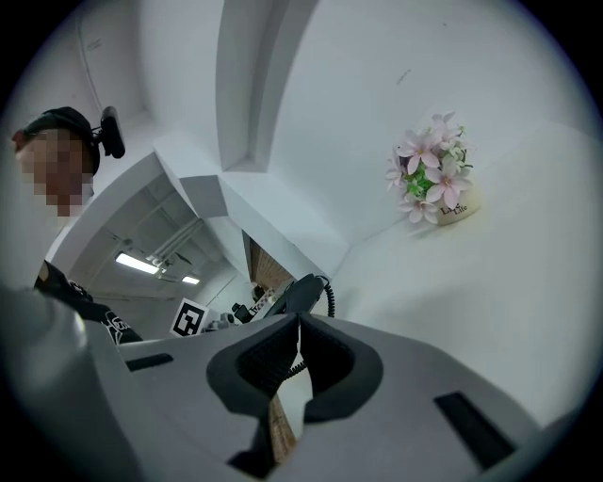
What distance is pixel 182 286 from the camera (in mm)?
4342

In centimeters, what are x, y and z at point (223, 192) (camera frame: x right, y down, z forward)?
(-41.7, -26.2, 69.0)

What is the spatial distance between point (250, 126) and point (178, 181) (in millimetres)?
450

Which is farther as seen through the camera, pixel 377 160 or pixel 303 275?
pixel 303 275

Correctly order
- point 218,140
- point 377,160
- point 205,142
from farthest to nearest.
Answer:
point 205,142 > point 218,140 > point 377,160

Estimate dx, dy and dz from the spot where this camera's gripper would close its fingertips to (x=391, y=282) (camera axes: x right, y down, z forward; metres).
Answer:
(0.204, 0.038, 0.169)

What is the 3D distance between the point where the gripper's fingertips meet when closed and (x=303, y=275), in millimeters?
676

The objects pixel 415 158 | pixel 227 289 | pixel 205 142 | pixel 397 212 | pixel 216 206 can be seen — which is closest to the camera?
pixel 415 158

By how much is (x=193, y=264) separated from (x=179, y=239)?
1.883 m

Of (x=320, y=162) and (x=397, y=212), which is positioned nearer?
(x=397, y=212)

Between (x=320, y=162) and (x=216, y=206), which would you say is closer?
(x=320, y=162)

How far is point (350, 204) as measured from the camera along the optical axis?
50.6 cm

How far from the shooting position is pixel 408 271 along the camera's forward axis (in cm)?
25.1

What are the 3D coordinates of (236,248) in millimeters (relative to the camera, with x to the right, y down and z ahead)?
(-967, 102, 2001)

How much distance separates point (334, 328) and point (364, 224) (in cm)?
51.4

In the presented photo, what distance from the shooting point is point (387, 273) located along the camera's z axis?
308mm

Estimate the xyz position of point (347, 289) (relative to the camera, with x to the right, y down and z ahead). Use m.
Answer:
(0.141, 0.149, 0.415)

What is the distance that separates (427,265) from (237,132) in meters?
0.774

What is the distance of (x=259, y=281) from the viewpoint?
3.629 m

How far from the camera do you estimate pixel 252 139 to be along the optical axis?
564 mm

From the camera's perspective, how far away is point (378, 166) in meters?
0.352

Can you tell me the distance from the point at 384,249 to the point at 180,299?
21.346ft

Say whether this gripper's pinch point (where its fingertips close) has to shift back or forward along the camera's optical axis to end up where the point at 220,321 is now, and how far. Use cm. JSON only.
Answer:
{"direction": "forward", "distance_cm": 9.8}

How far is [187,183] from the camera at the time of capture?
1.883 feet

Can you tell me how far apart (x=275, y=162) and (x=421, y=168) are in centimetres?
57.2

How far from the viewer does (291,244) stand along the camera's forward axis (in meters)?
0.594

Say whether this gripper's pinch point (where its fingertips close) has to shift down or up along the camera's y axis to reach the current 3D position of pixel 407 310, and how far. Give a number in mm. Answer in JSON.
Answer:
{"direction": "down", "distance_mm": 62}
